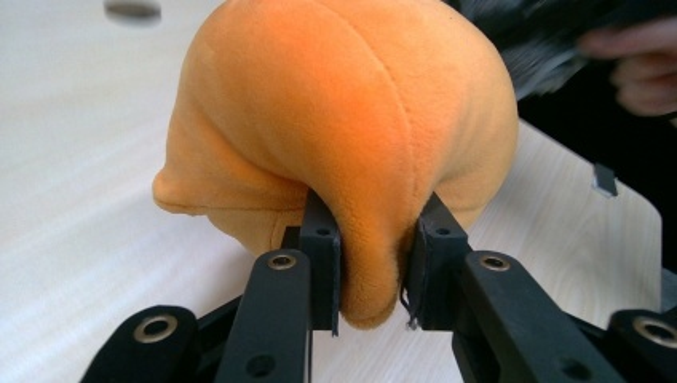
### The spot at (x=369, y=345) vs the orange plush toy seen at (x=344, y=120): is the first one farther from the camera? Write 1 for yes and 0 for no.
1

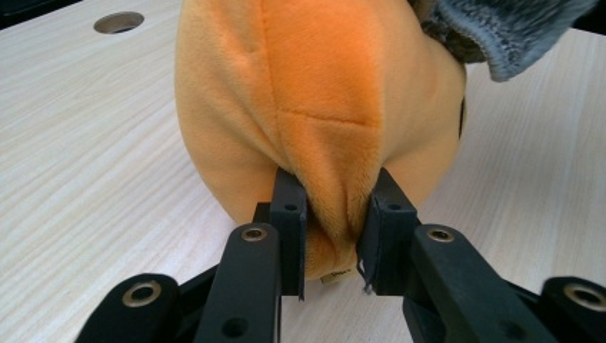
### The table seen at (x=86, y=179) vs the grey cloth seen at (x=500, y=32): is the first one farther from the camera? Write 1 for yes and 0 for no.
1

